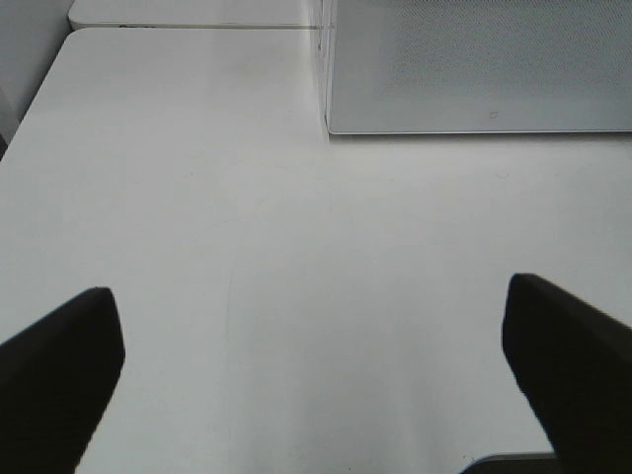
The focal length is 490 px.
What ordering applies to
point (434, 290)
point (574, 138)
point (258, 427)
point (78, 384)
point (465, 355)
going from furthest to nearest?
point (574, 138) → point (434, 290) → point (465, 355) → point (258, 427) → point (78, 384)

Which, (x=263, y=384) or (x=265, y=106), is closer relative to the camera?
(x=263, y=384)

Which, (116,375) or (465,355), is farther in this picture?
(465,355)

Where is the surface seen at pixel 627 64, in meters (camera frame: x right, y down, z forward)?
(0.298, -0.143, 0.467)

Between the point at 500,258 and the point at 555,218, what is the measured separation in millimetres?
80

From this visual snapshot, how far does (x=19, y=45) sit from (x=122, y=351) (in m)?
0.58

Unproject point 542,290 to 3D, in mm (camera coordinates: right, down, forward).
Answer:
(51, 17, 109)

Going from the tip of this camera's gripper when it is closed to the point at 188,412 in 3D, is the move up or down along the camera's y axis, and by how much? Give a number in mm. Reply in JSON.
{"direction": "down", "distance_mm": 105}

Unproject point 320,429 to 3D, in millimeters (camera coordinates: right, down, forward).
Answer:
(4, 147, 338)

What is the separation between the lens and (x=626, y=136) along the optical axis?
549 millimetres

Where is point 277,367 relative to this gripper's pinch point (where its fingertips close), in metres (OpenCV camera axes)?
(-0.027, 0.082, 0.244)

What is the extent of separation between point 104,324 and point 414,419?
0.29 m

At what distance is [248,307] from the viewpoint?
15.60 inches

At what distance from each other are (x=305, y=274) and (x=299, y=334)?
0.06 metres

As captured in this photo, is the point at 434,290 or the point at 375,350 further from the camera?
the point at 434,290

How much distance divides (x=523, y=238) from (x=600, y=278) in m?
0.07

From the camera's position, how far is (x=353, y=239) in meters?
0.45

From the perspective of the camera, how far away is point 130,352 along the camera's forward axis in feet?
1.21

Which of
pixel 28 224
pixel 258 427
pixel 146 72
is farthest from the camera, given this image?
pixel 146 72

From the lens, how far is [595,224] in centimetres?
46.3

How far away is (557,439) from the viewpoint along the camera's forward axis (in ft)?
0.34

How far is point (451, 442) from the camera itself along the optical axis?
33.5cm

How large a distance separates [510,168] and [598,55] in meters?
0.13

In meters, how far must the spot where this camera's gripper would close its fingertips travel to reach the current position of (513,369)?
0.05

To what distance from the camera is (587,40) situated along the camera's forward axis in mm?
447

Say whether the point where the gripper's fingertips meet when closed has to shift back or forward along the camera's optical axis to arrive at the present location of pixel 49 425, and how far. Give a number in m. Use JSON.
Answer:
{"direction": "back", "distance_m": 0.032}

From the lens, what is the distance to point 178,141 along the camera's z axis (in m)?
0.52
